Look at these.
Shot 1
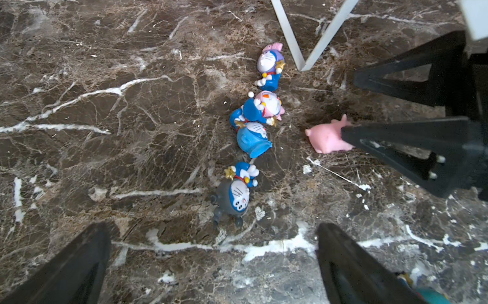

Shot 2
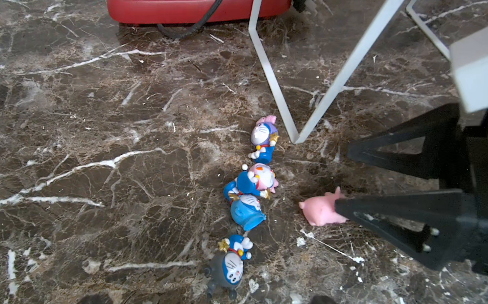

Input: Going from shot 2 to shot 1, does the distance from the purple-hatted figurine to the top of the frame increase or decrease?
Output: decrease
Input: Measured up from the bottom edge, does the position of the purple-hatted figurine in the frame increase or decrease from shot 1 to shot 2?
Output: decrease
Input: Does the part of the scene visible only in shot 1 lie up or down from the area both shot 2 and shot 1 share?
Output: down
